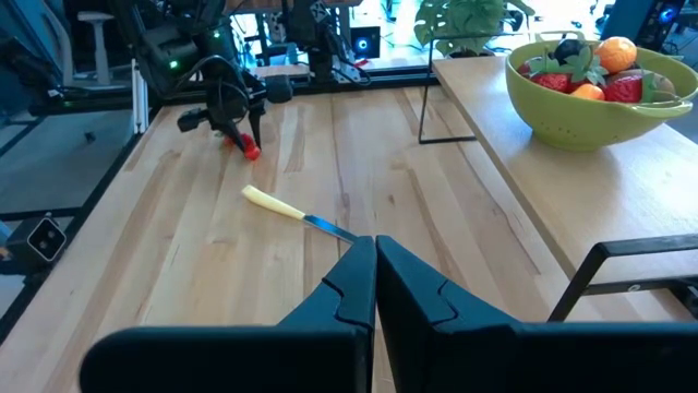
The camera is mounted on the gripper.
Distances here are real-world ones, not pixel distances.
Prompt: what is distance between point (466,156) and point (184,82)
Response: 0.443 meters

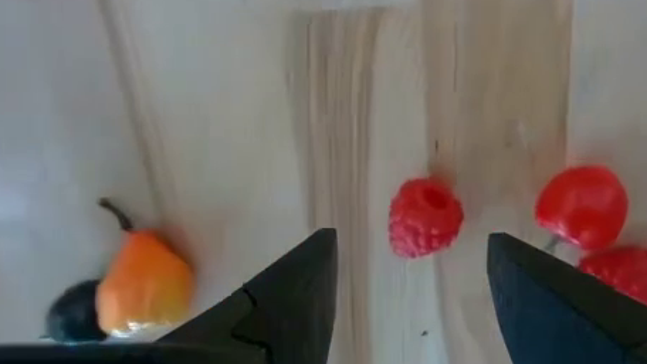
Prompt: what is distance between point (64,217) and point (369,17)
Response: 0.137 meters

